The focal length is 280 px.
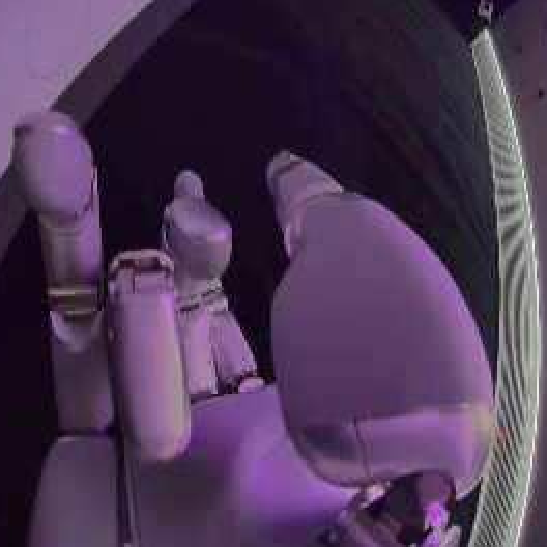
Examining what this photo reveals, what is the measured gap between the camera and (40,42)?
0.394 ft

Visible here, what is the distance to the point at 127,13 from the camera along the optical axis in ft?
0.65

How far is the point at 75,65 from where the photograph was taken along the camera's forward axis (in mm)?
172

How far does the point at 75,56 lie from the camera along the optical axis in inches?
6.55

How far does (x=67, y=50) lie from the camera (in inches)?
5.98

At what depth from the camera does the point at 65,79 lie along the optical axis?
17.0 centimetres

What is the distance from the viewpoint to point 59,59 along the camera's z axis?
0.15 metres
